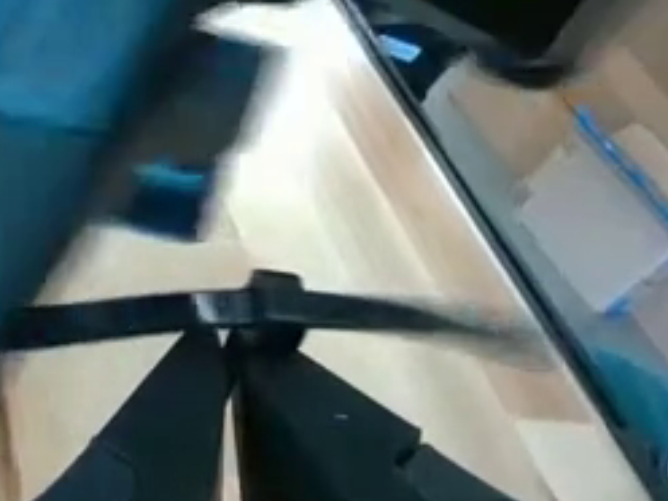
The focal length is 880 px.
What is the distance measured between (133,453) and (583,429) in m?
0.283

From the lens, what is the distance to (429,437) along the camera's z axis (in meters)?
0.274

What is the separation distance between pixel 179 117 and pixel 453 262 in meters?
0.246

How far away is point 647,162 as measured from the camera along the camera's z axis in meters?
2.473

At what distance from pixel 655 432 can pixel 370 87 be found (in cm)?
19.3

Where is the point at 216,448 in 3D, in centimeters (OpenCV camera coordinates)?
(-1.0, 1.7, 7.3)

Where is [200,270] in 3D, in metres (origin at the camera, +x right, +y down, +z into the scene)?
(-0.040, 0.006, 0.257)

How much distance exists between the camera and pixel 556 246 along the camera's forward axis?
2577 mm

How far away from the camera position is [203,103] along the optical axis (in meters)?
0.129

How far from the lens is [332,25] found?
462mm

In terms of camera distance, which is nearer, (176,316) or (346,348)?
(176,316)

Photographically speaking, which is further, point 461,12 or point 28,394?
point 28,394

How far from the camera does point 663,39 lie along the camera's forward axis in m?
2.575

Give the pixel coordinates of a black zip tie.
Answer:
(76, 321)

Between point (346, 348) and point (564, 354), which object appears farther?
point (564, 354)

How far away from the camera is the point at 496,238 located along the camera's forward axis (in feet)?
1.312

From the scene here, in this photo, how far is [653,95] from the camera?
2.560 m
